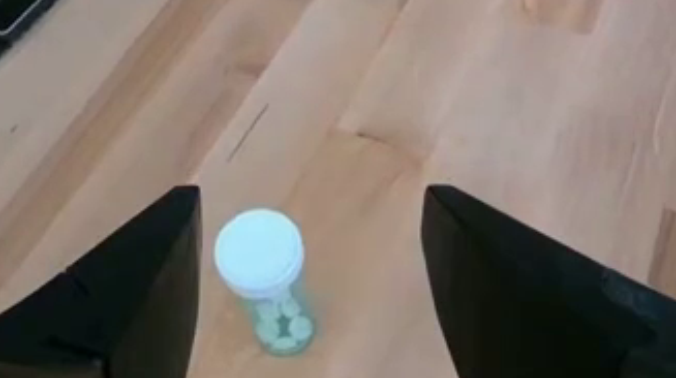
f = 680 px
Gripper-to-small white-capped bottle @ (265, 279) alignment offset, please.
left 10 millimetres, down 60 millimetres
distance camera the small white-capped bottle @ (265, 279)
195 millimetres
